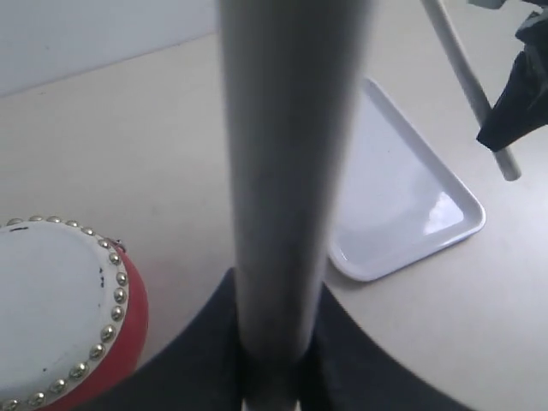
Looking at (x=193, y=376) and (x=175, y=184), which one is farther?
(x=175, y=184)

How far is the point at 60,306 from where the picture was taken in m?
0.256

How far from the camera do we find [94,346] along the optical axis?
251 millimetres

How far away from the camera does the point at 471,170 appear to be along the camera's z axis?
0.528 meters

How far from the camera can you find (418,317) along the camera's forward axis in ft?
1.322

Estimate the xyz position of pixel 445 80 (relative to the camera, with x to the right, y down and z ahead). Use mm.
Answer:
(257, -158, 630)

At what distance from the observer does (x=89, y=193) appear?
43.1 cm

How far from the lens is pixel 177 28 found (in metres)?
0.572

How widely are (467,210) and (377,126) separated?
0.493ft

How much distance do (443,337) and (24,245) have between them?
1.165 ft

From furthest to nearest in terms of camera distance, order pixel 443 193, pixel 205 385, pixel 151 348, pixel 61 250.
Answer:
pixel 443 193 > pixel 151 348 > pixel 61 250 > pixel 205 385

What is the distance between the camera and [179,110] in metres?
0.518

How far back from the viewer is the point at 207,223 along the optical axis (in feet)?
1.410

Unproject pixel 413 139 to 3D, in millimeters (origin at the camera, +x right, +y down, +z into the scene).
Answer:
(180, -60, 538)

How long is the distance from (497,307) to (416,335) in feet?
0.314

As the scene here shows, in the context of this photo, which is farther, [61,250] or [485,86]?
[485,86]

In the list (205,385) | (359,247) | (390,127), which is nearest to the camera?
(205,385)

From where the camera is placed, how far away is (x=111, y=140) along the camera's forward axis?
1.557 ft

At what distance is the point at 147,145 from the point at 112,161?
0.137 feet

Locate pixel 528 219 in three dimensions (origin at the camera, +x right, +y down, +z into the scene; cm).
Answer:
(29.7, 3.8, 49.4)

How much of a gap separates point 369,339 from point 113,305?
223 mm
